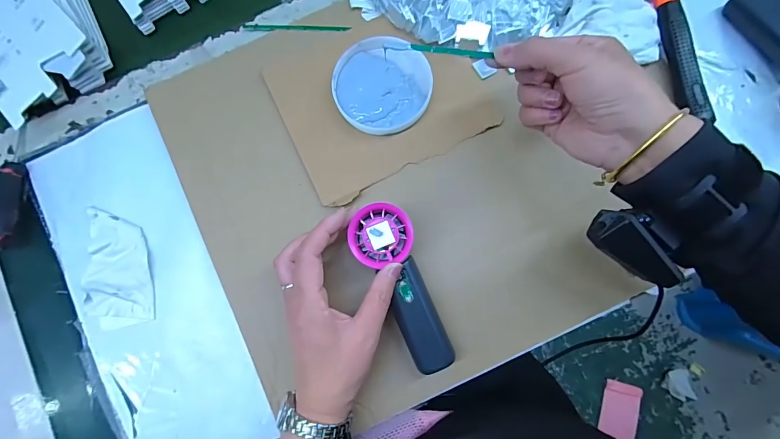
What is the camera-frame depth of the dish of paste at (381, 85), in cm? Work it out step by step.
Edge pixels: (330, 85), (433, 85)
Actual size parallel to the image plane ~ 10.5 cm
Size in the image = 433 - 330 = 103 px
Focal length ~ 380 px
Distance from the camera = focal length * actual size / size in the image = 380 * 10.5 / 103 = 38.7 cm
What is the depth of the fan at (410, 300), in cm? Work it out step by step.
Edge pixels: (370, 203), (426, 375)
Actual size parallel to the image plane ~ 16.4 cm
Size in the image = sqrt((426 - 370)**2 + (375 - 203)**2) = 181 px
Distance from the camera = focal length * actual size / size in the image = 380 * 16.4 / 181 = 34.4 cm
